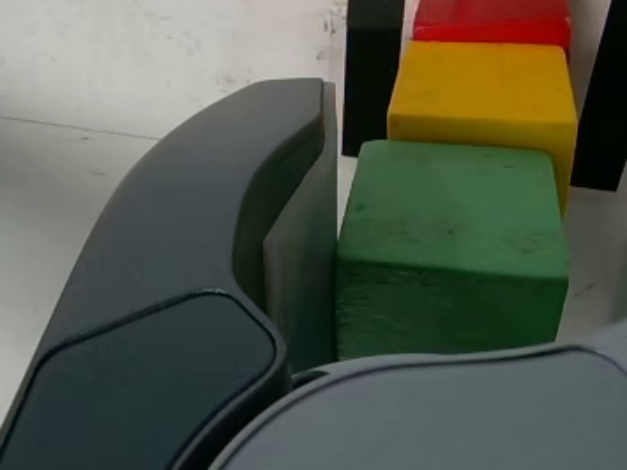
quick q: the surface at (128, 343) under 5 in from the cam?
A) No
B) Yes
B

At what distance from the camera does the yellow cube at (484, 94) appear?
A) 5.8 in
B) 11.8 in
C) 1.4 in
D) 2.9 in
A

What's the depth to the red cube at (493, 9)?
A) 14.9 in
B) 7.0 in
B

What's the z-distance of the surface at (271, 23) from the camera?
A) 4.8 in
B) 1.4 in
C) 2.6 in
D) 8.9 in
D

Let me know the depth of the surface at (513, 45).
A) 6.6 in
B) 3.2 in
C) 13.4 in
A

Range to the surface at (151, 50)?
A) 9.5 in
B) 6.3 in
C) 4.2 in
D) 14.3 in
A

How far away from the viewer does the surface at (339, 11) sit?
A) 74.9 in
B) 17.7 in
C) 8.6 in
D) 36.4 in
C

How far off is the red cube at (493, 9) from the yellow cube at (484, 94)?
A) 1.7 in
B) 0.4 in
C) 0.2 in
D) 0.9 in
A

